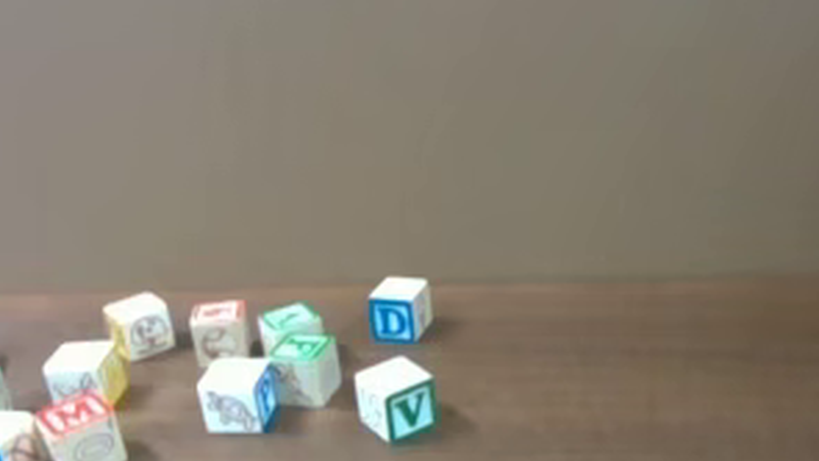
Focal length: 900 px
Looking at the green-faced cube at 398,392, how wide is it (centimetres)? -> 4.0
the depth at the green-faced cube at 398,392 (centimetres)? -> 45.2
